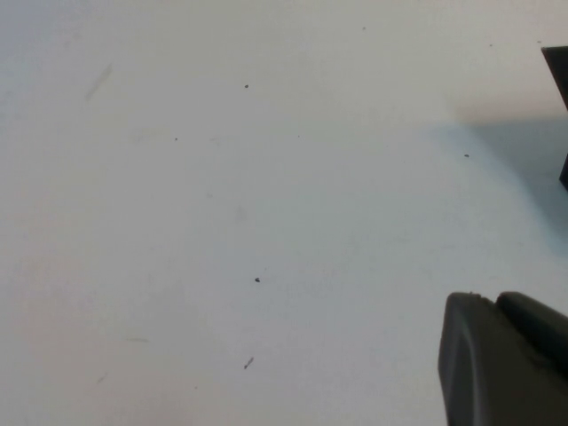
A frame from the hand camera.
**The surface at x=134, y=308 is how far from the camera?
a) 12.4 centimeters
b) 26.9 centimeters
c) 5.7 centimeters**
b

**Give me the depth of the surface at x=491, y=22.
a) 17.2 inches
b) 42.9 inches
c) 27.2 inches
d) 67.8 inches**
a

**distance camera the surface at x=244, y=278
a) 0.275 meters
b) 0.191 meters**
a

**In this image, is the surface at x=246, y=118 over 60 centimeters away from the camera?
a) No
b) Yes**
a

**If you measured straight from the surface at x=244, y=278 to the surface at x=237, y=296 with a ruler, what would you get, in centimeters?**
1.2 centimeters

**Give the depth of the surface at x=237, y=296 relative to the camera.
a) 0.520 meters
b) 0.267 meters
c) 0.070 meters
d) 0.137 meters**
b

